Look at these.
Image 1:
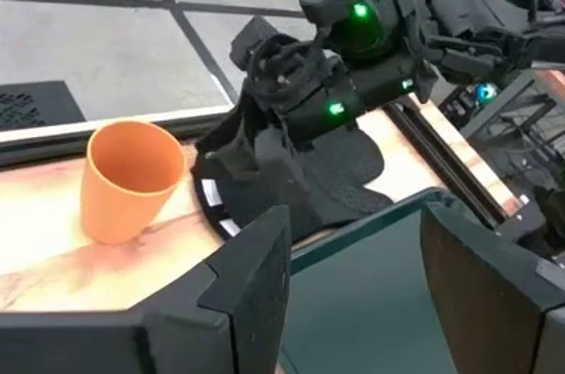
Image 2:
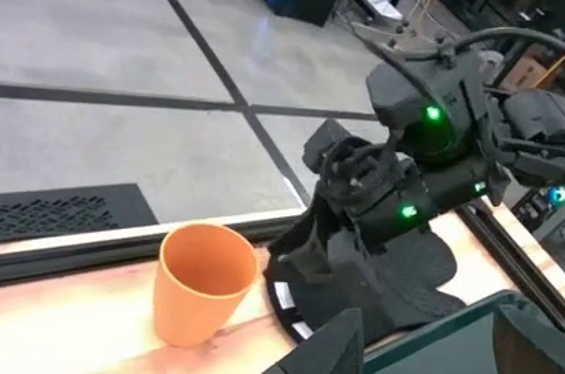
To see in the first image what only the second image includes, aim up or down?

Up.

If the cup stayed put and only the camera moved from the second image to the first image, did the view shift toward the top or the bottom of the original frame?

The bottom.

